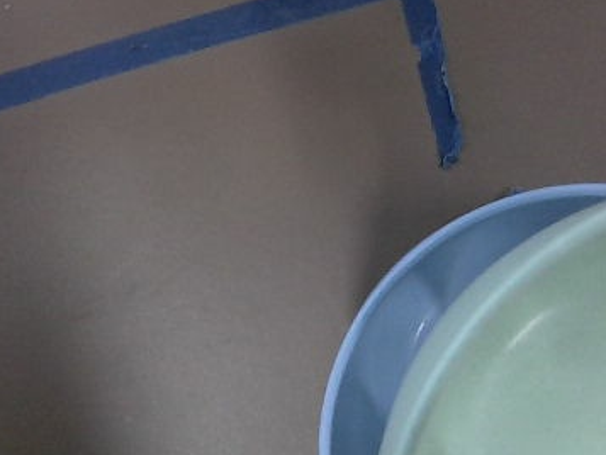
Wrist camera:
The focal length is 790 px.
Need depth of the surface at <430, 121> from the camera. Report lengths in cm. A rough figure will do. The camera is 24 cm from the surface at <430, 121>.
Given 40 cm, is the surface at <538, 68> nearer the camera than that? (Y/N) Y
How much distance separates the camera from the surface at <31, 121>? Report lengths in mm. About 240 mm.
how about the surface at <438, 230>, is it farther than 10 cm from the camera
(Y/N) Y
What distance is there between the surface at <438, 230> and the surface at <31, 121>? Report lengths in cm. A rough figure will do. My estimate is 13 cm.
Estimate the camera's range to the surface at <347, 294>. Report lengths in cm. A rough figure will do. Looks like 25 cm.
